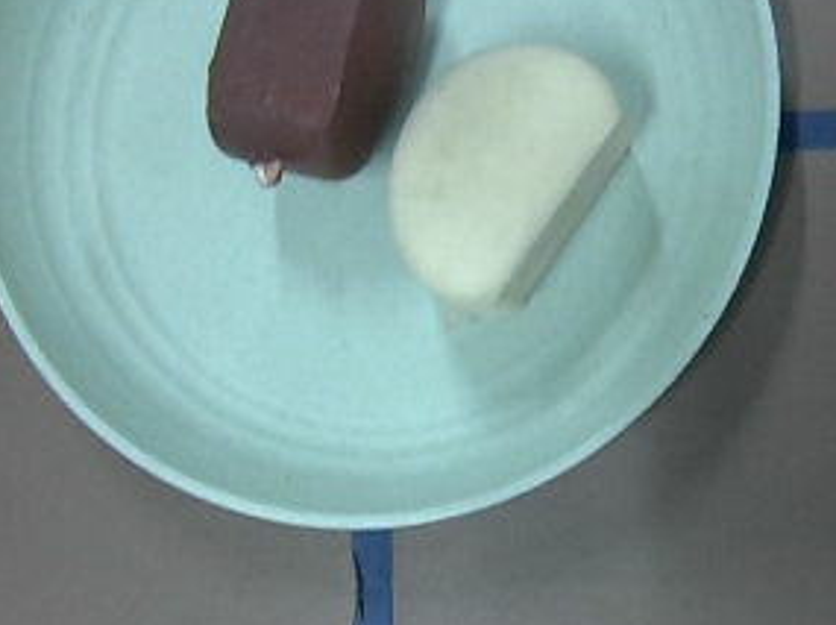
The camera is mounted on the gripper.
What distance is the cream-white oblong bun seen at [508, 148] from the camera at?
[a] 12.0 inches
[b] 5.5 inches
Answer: [a] 12.0 inches
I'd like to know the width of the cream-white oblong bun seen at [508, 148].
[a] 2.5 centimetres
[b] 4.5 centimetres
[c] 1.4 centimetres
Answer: [b] 4.5 centimetres
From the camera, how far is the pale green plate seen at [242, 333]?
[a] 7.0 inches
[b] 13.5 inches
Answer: [b] 13.5 inches
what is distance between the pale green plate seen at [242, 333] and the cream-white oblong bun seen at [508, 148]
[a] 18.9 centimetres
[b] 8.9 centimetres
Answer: [b] 8.9 centimetres
